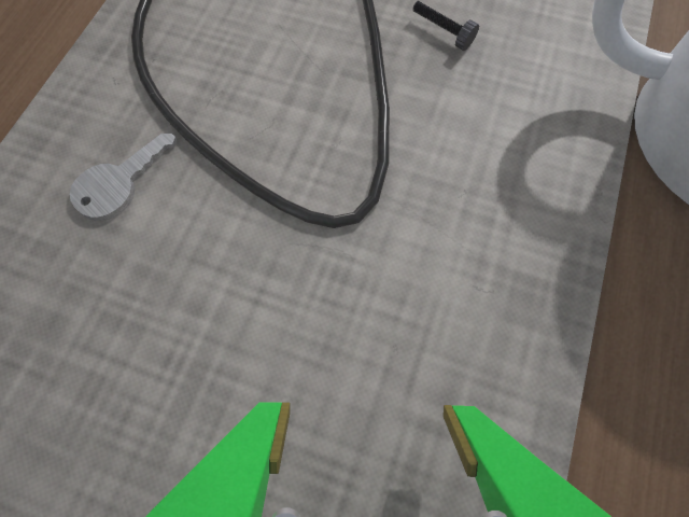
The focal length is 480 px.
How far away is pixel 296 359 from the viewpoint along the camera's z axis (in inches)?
6.60

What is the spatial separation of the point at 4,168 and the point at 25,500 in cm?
12.7

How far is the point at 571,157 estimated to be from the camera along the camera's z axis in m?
0.196

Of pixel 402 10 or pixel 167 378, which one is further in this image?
pixel 402 10

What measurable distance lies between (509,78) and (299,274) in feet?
0.418

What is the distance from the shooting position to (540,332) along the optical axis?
17.0 centimetres

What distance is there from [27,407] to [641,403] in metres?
0.208

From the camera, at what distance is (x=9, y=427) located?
160 mm

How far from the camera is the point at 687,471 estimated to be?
6.15 inches

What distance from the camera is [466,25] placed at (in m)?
0.207

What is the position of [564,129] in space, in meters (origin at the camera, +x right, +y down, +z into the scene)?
(0.092, -0.054, 0.201)

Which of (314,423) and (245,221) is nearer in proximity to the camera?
(314,423)

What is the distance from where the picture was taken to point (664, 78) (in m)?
0.185

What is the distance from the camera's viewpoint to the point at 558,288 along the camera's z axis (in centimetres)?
17.6

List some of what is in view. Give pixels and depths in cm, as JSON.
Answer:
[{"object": "bolt", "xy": [462, 32], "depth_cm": 20.8}, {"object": "key", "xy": [114, 181], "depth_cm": 19.0}]

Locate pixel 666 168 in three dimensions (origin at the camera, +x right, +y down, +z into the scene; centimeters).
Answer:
(12.5, -3.5, 18.8)

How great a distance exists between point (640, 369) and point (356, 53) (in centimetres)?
17.1
